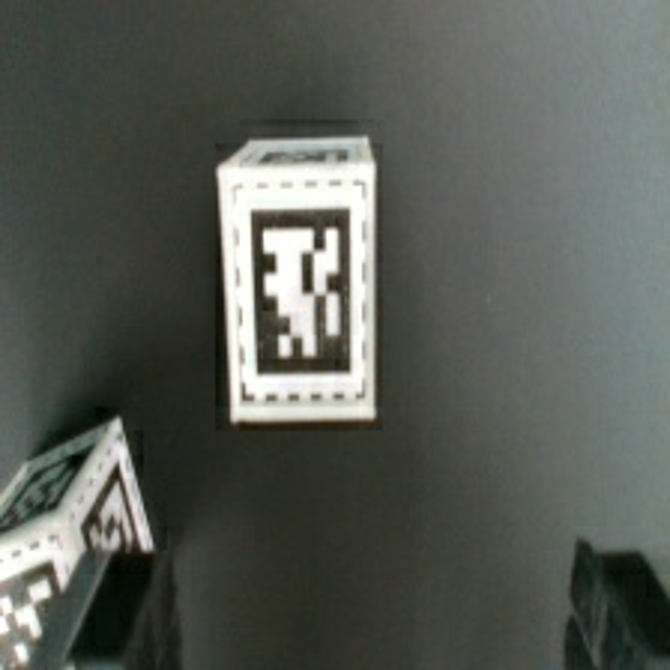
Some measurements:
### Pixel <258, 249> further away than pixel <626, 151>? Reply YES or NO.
NO.

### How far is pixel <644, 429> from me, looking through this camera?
0.132 meters.

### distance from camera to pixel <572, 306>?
0.126 meters.

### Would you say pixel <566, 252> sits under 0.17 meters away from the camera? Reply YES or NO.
YES.

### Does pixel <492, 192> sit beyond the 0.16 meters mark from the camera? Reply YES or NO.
NO.

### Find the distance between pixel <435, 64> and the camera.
0.116 meters.

